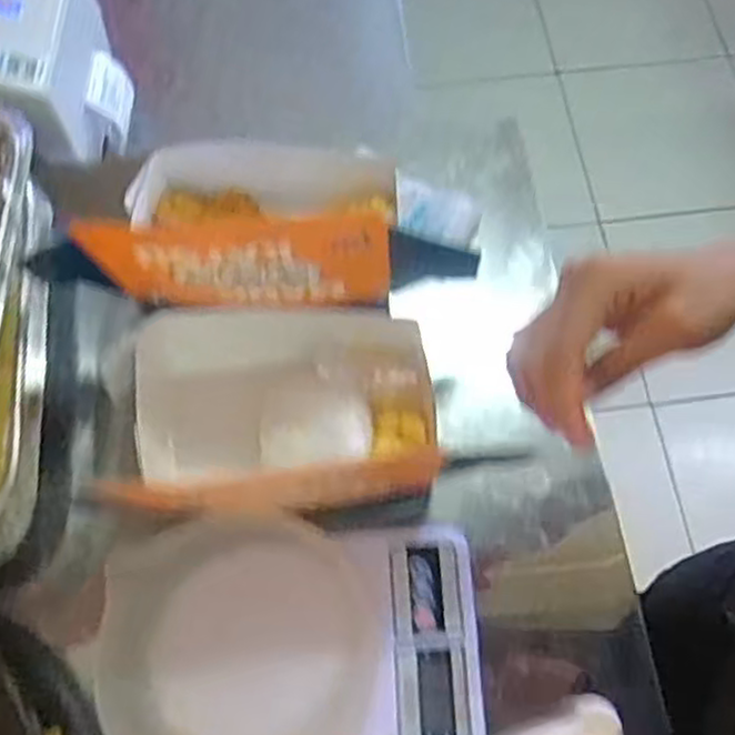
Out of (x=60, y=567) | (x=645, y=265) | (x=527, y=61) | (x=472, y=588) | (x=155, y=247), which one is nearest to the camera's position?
(x=645, y=265)

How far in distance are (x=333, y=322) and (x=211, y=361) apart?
3.65 inches

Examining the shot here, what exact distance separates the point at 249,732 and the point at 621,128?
68.43 inches

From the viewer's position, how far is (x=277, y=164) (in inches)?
24.29

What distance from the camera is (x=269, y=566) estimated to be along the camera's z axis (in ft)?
1.66

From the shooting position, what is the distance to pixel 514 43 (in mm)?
1775

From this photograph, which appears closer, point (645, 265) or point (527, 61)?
point (645, 265)

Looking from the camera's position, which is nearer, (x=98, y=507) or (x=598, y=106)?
(x=98, y=507)

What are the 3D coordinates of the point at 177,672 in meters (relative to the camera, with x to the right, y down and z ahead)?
(-0.110, 0.176, 0.476)

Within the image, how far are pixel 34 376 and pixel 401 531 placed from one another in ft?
0.88

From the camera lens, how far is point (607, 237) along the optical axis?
1.62 metres

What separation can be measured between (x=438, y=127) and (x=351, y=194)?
111.7 cm

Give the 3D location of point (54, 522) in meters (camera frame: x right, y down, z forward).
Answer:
(-0.227, 0.112, 0.599)

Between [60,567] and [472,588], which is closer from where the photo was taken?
[472,588]

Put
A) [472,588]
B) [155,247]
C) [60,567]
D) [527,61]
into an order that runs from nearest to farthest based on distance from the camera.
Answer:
[155,247] < [472,588] < [60,567] < [527,61]

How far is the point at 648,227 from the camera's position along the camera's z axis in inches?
64.33

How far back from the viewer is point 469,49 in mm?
1710

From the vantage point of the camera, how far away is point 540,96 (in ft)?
5.85

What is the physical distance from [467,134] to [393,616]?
1382 millimetres

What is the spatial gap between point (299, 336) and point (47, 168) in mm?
291

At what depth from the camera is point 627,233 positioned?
163.0 cm

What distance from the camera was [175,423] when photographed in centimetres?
59.2

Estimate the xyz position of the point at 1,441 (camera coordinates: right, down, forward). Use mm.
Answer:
(-237, 48, 535)
